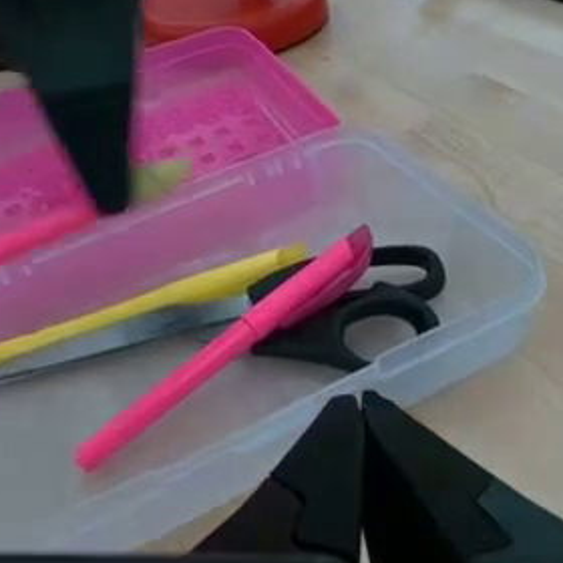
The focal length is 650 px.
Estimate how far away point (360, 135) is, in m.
0.295
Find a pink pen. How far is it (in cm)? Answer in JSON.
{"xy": [232, 348], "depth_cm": 23.3}
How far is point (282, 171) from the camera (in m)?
0.298
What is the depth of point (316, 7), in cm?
46.5
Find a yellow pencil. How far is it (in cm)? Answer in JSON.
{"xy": [153, 300], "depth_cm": 26.5}
